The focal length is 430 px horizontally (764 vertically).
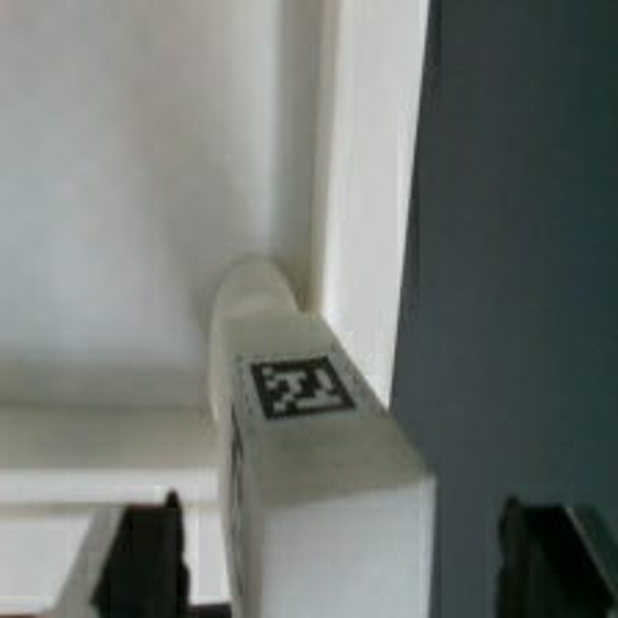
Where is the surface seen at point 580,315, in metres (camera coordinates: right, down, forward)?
(0.121, 0.003, 0.198)

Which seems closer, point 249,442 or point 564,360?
point 249,442

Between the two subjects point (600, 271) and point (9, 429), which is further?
point (600, 271)

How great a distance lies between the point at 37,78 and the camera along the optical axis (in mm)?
139

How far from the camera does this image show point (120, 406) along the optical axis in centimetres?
16.2

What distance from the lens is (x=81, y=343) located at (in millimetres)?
155

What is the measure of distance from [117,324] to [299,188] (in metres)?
0.07

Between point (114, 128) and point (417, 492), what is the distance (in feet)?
0.40

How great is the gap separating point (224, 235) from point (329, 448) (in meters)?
0.09

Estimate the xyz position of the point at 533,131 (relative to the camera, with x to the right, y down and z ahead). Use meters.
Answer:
(0.089, -0.039, 0.177)

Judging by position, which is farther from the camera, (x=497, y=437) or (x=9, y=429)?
(x=497, y=437)

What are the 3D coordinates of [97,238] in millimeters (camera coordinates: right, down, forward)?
(-74, -13, 150)

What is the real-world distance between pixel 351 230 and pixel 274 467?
0.235 feet

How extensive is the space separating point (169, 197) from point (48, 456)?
61 mm

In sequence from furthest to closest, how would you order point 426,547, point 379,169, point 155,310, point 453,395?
point 453,395 → point 155,310 → point 379,169 → point 426,547

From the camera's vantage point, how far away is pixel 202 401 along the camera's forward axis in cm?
16.8

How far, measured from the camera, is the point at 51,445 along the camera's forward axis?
0.470 ft

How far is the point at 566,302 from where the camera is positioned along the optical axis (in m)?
0.20

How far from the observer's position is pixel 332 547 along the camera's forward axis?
0.07 m

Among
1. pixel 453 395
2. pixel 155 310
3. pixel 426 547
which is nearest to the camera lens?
pixel 426 547

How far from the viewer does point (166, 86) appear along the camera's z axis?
0.479 feet

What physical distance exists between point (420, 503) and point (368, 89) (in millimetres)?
81

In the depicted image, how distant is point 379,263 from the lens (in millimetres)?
143
